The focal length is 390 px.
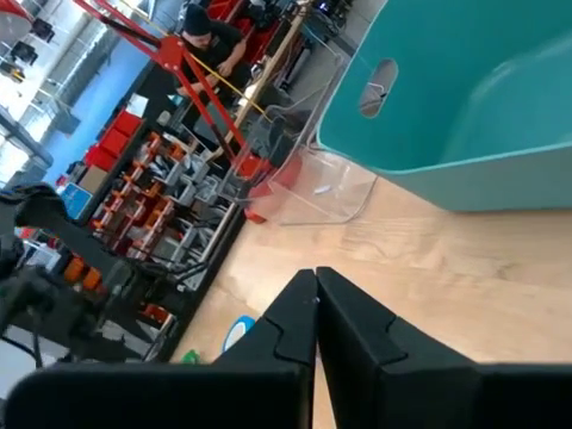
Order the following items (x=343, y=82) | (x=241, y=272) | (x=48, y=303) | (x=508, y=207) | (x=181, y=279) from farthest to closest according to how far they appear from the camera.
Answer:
1. (x=181, y=279)
2. (x=241, y=272)
3. (x=48, y=303)
4. (x=343, y=82)
5. (x=508, y=207)

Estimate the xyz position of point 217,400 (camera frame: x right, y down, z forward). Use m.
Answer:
(-0.006, 0.017, 0.035)

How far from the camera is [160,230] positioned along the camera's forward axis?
2.434 meters

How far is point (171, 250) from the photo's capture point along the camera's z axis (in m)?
2.451

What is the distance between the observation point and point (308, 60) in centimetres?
348.2

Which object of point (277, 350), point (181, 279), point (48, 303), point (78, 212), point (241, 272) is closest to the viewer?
point (277, 350)

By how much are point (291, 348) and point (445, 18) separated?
0.353 metres

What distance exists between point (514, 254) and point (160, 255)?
7.909 feet

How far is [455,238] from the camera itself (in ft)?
0.964

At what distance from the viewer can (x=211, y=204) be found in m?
2.495

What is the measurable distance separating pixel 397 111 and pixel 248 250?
407 millimetres

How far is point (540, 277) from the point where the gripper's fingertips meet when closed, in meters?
0.182

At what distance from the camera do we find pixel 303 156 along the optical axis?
0.689 m

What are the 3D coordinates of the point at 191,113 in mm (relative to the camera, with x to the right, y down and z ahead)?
(-602, -637, 2427)

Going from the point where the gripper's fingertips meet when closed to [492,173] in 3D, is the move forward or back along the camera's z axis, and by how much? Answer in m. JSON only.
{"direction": "forward", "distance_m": 0.104}

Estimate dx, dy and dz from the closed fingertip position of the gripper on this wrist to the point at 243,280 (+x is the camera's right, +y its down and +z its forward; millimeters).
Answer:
(-76, 87, 508)

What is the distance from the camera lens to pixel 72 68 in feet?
13.533

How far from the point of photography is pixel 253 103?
8.128ft

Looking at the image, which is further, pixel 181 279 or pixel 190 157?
pixel 190 157

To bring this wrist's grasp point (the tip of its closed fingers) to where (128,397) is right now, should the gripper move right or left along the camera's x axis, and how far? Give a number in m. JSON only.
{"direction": "left", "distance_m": 0.022}

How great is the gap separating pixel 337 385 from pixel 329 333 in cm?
1.1

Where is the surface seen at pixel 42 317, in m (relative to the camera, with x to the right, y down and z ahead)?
(-0.311, 0.131, 0.477)

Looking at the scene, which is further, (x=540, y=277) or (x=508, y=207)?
(x=508, y=207)

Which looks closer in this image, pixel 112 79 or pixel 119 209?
pixel 119 209

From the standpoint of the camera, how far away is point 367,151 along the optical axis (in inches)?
12.47

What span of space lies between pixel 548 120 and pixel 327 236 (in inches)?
9.86

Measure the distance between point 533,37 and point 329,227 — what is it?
0.268 m
